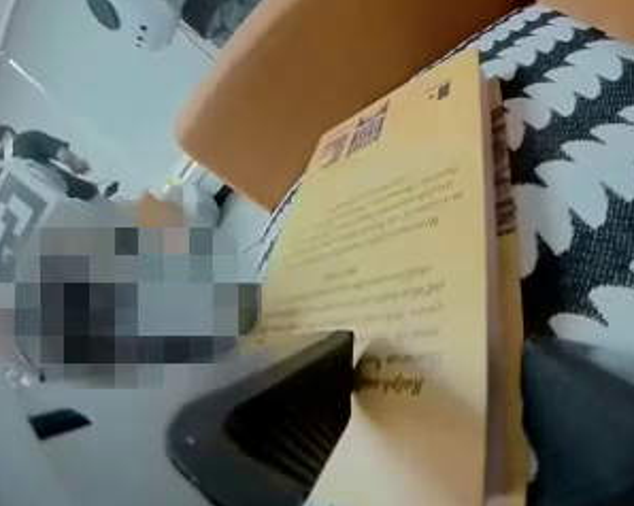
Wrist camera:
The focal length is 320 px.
What's farther from the viewpoint: the book seen at 394,260 or the spot at 469,324?
book seen at 394,260
What's farther from the viewpoint: the spot at 435,462 or the spot at 286,305?
spot at 286,305
What's farther from the viewpoint: the spot at 422,356 or the spot at 449,464?
spot at 422,356
What's farther from the viewpoint: the spot at 322,298 or the spot at 377,66?
spot at 377,66
The spot at 322,298 and the spot at 377,66: distance, in inches? No need to be exact. Number only.
11
What distance is there between the spot at 286,305 and the spot at 449,464, in inches? No need to be exact. Number only.
4
